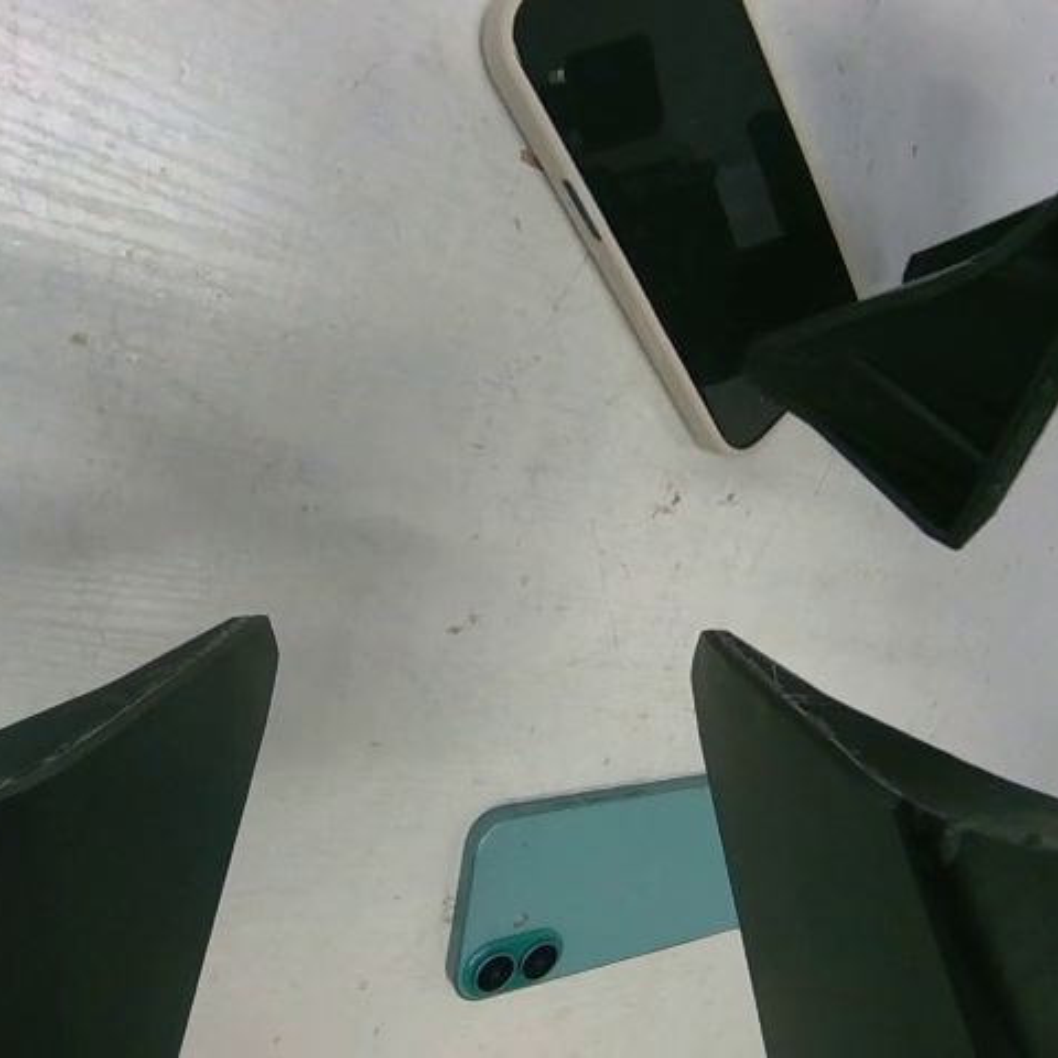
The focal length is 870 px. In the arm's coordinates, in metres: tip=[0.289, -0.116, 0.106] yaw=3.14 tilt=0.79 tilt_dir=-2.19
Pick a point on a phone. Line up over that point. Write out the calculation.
Phone: pixel (642, 100)
Where the gripper would land: (318, 521)
Gap right in the picture ≈ 0.090 m
Gap up in the picture ≈ 0.107 m
Picture right, in the arm's axes = (cos(yaw), sin(yaw)) = (cos(3.14), sin(3.14)) = (-1.000, 0.002)
Picture up, in the arm's axes = (-sin(yaw), cos(yaw)) = (-0.002, -1.000)
Move = gap right × picture right + gap up × picture up = 0.090 × (-1.000, 0.002) + 0.107 × (-0.002, -1.000) = (-0.090, -0.107) m
New position = tip + move = (0.289, -0.116) + (-0.090, -0.107) = (0.199, -0.223) m
Distance to move = √((-0.090)² + (-0.107)²) = 0.140 m
Lined up before the move (within 0.02 m)? 0.140 ≥ 0.02, so no
